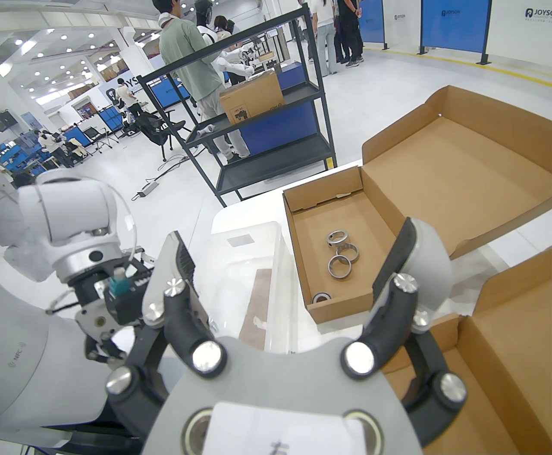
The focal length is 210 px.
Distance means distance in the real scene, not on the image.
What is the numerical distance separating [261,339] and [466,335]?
30.6cm

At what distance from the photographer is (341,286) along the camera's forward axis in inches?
15.48

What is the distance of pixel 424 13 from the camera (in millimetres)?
3160

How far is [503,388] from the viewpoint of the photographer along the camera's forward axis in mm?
205

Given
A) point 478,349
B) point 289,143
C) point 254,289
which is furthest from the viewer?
point 289,143

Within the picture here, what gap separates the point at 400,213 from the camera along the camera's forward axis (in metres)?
0.39

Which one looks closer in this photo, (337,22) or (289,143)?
(289,143)

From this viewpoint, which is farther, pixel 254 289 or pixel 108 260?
pixel 254 289

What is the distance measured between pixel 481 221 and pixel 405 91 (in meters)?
3.09

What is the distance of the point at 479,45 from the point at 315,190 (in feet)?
12.79

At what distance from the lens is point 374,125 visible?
2242 mm

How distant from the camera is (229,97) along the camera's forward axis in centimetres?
104.5

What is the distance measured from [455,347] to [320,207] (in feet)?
1.24

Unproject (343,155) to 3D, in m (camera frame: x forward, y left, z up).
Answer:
(2.002, -0.568, 0.592)

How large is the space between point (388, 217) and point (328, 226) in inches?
5.18

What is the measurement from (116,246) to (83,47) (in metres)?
8.39

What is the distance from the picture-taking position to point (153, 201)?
2632 mm

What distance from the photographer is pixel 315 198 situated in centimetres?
55.7

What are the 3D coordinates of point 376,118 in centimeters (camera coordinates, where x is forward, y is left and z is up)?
(233.4, -103.0, 110.9)

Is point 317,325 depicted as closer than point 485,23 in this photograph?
Yes

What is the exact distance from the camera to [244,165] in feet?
5.13

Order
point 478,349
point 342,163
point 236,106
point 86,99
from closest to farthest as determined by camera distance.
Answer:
1. point 478,349
2. point 236,106
3. point 342,163
4. point 86,99

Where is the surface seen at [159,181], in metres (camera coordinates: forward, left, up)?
(3.015, 1.882, 0.536)
